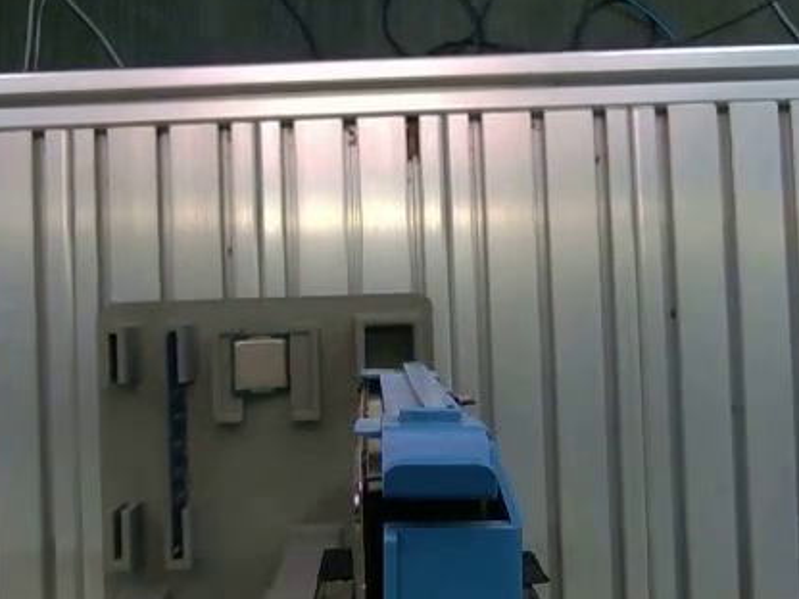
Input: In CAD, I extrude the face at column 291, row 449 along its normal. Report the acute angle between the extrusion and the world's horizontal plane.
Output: ~88°
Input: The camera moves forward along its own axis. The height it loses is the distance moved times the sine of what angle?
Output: ~88°
